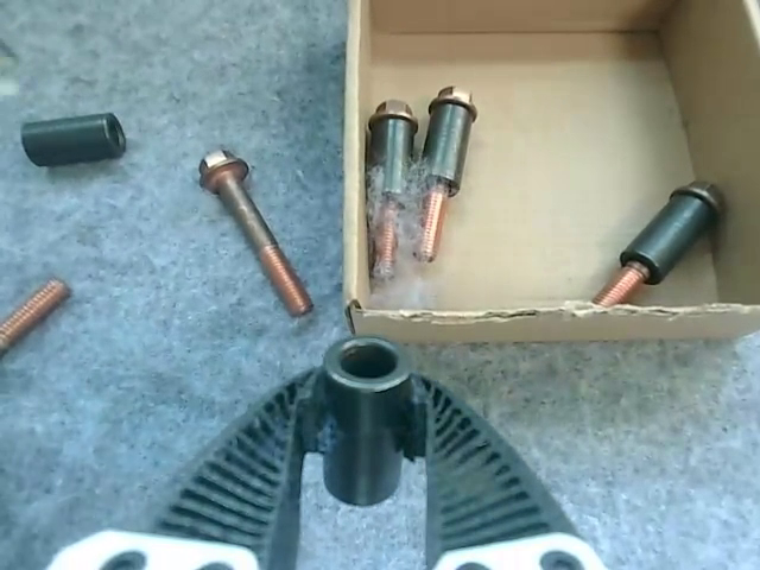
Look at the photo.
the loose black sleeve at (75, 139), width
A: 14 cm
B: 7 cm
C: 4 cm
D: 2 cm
D

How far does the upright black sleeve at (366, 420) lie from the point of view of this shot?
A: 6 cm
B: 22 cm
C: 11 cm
C

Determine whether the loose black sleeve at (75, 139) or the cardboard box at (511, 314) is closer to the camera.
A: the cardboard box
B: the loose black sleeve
A

